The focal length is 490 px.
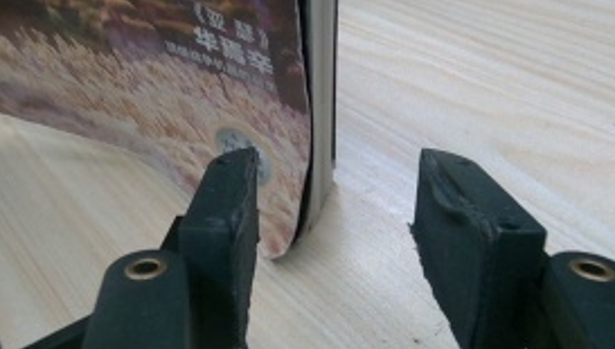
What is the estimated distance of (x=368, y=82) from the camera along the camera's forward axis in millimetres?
236

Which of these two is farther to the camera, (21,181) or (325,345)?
(21,181)

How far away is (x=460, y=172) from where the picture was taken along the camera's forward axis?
0.088 metres

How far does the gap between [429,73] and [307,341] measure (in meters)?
0.139

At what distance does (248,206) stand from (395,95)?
0.159m

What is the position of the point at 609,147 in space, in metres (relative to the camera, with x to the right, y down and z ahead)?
(0.119, -0.011, 0.195)

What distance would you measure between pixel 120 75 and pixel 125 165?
59 millimetres

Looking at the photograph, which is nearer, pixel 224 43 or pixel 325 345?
pixel 224 43

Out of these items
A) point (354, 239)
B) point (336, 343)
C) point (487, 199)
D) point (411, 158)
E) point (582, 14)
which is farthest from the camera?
point (582, 14)

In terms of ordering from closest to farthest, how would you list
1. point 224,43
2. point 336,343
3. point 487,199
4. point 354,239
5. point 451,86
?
point 487,199
point 224,43
point 336,343
point 354,239
point 451,86

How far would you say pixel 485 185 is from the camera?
0.274ft

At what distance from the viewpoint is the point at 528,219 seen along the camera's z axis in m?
0.074

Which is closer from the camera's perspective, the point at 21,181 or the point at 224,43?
the point at 224,43

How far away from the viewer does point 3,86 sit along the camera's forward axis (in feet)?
0.703

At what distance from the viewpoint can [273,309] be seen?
170 millimetres

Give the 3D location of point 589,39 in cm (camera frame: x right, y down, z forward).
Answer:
(13.5, -6.5, 23.5)

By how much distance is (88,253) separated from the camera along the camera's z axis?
0.634 feet

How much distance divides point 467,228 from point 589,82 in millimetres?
180

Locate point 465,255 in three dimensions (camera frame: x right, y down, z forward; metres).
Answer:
(0.025, 0.013, 0.079)

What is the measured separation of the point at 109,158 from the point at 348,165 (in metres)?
0.111

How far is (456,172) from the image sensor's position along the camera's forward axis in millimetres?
88

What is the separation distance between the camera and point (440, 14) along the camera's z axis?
262 millimetres

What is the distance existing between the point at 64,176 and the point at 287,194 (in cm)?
12.2
